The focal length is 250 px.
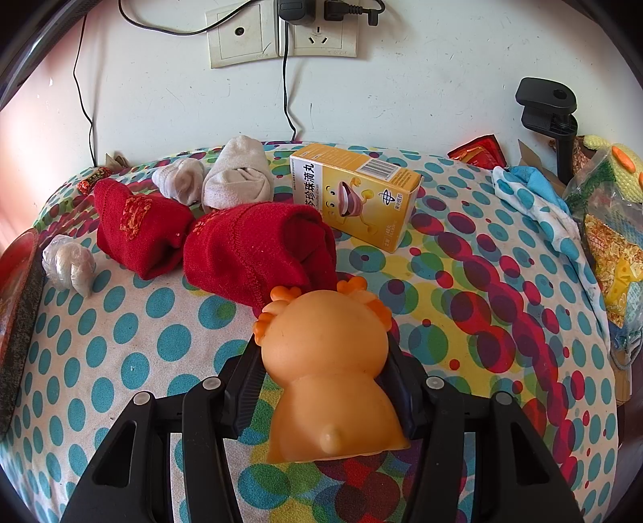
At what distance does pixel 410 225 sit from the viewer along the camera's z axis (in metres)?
0.183

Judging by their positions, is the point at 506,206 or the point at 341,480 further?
the point at 506,206

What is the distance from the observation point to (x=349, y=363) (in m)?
0.081

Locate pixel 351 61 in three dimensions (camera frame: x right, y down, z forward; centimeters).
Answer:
(3.4, -23.1, 19.5)

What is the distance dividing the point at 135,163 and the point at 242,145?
0.942 ft

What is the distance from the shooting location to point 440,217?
190 millimetres

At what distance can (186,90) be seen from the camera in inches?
8.49

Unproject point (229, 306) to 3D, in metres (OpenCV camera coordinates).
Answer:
(-0.054, 0.020, 0.139)

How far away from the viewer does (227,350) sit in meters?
0.122

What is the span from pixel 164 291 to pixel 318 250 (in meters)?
0.112

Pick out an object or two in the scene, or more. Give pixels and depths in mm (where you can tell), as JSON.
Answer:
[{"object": "orange rubber toy", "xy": [328, 370], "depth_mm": 79}, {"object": "worktop", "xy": [121, 330], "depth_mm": 125}, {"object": "yellow medicine box", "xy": [354, 193], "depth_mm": 148}, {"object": "crumpled clear bag", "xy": [68, 262]}]

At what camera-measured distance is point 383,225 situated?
0.152 m

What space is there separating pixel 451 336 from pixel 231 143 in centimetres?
20.7

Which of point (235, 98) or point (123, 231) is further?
point (235, 98)

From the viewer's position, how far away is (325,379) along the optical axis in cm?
7.6

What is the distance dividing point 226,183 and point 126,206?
74mm

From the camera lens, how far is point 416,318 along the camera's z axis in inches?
5.24

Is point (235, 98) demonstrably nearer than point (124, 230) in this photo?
No
